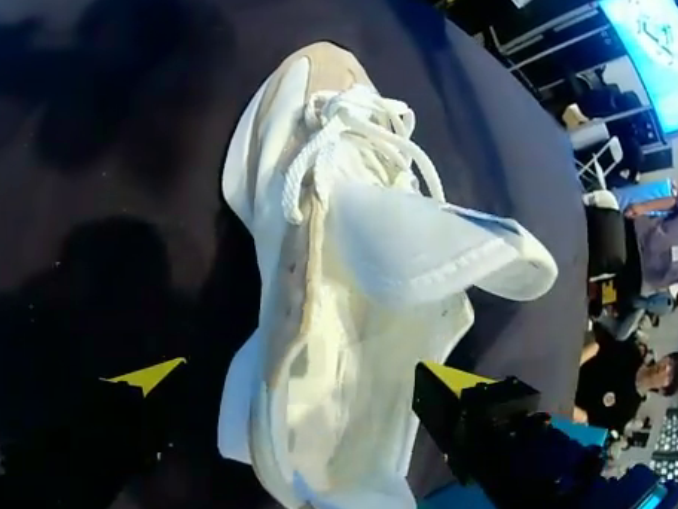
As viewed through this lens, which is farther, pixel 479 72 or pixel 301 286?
pixel 479 72

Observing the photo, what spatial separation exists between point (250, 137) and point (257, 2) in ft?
0.535

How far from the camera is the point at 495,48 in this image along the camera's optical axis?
6.903 feet

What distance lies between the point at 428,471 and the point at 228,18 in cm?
46.5

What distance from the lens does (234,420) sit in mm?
160

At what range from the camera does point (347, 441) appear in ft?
0.417

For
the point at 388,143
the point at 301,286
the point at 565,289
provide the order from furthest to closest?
1. the point at 565,289
2. the point at 388,143
3. the point at 301,286

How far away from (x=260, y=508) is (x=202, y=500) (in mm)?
46

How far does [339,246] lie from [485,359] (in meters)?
0.303

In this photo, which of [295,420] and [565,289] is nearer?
[295,420]

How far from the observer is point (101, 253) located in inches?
5.62

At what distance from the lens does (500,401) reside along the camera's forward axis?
0.226 ft

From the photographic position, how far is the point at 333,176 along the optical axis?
11.1 centimetres

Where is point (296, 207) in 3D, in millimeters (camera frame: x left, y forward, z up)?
(14, 105, 16)

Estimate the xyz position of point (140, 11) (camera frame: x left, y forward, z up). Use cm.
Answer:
(14.8, 15.1, 19.0)

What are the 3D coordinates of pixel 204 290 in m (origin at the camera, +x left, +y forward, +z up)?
(0.080, 0.174, -0.022)

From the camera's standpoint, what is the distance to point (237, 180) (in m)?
0.173

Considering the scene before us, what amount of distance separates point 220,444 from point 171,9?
0.321 m

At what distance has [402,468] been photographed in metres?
0.130

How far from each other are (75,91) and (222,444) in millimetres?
252

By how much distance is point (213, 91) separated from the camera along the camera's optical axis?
0.602 ft

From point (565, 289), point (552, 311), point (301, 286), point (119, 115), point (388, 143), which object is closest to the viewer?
point (301, 286)

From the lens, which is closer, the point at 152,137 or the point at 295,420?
the point at 295,420
